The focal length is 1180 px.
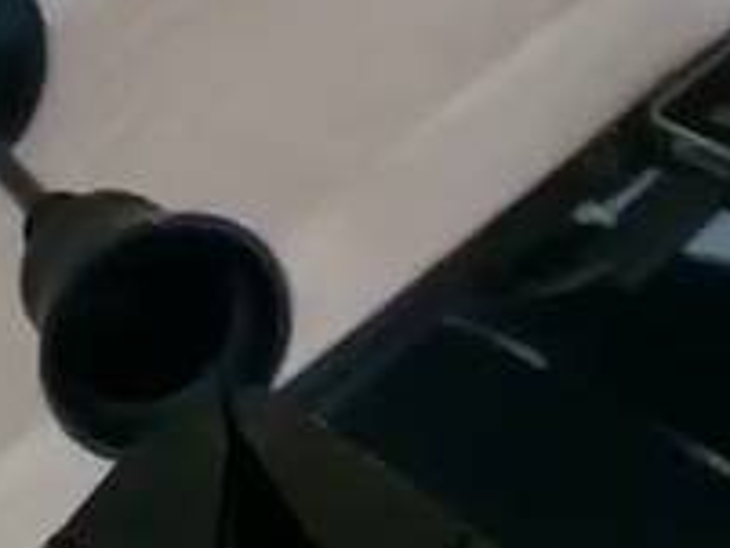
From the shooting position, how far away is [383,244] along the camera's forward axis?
0.369m

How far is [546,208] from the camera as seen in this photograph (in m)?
0.392

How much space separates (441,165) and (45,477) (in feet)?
0.496

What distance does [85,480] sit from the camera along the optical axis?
13.61 inches

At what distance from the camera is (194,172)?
1.067 ft

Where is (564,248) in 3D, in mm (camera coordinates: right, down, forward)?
(60, -8, 391)

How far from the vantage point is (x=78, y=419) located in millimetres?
136

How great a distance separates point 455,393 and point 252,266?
0.268 meters

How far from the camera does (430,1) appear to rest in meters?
0.343

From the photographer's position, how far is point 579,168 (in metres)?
0.394

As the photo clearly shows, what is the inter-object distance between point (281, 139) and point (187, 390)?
0.198 m

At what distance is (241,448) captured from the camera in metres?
0.093

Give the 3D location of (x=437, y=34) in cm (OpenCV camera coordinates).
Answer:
(2.0, -6.9, 34.9)

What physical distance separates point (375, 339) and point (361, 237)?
3.6 centimetres

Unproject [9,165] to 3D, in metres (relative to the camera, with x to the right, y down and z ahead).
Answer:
(-0.085, -0.026, 0.274)

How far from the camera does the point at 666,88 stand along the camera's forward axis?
1.300ft
